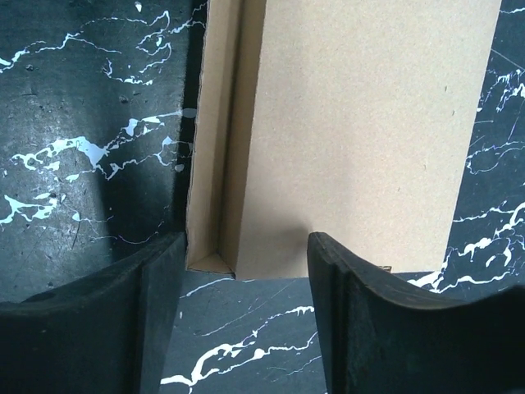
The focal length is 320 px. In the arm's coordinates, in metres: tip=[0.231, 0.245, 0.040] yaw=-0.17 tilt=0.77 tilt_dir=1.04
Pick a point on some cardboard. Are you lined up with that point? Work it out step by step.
Cardboard: at (347, 118)
Spot straight below the gripper: (245, 236)
Offset right in the image: about 0.046 m
Offset up in the image: about 0.055 m
Image right, in the arm's axes = (cos(yaw), sin(yaw)) = (cos(-0.17), sin(-0.17)) = (0.986, -0.169)
Image up, in the arm's axes = (-sin(yaw), cos(yaw)) = (0.169, 0.986)
Move = offset right * image right + offset up * image up = 0.046 * (0.986, -0.169) + 0.055 * (0.169, 0.986) = (0.055, 0.046) m
Goal = tip + move = (0.231, 0.245) + (0.055, 0.046) = (0.286, 0.291) m
Distance to move = sqrt(0.055^2 + 0.046^2) = 0.072 m
Lined up (within 0.02 m)? 0.072 >= 0.02, so no
